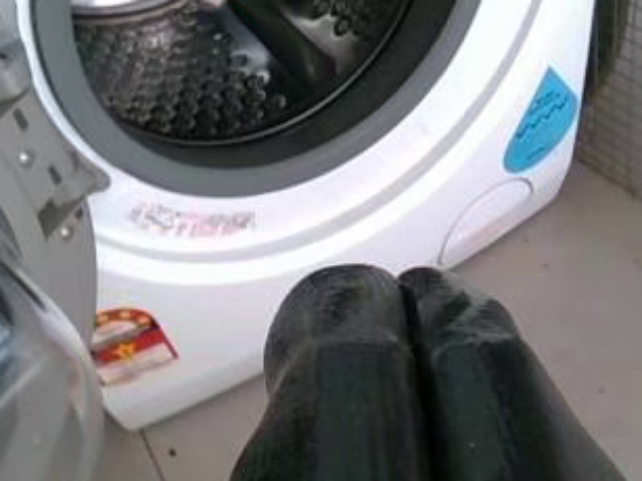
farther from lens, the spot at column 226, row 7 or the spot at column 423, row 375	The spot at column 226, row 7
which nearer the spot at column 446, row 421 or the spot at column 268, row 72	The spot at column 446, row 421
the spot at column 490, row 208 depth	34 in
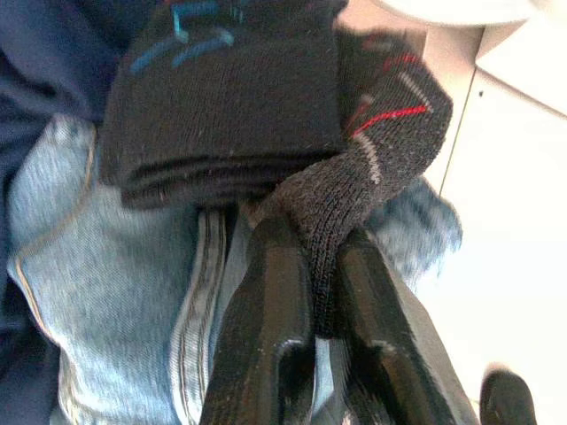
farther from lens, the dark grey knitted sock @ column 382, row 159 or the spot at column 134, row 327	The spot at column 134, row 327
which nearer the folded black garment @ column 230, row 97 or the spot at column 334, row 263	The spot at column 334, row 263
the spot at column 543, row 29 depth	19 in
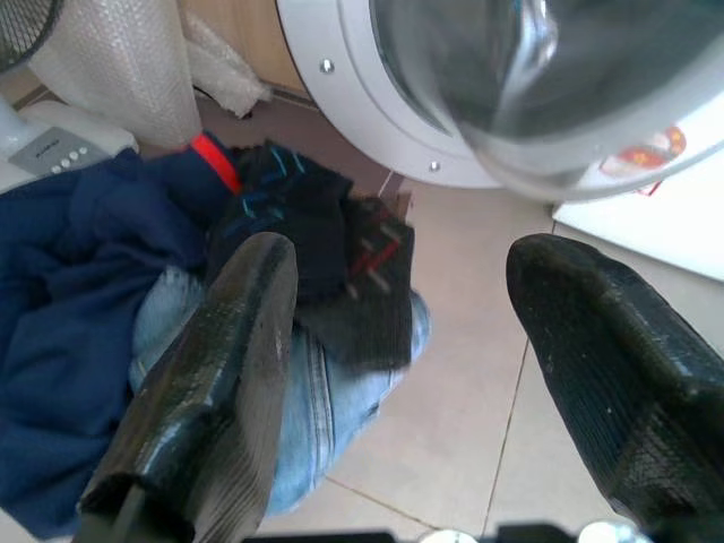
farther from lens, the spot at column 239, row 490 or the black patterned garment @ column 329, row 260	The black patterned garment @ column 329, row 260
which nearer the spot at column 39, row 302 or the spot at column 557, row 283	The spot at column 557, row 283
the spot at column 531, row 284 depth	4 in
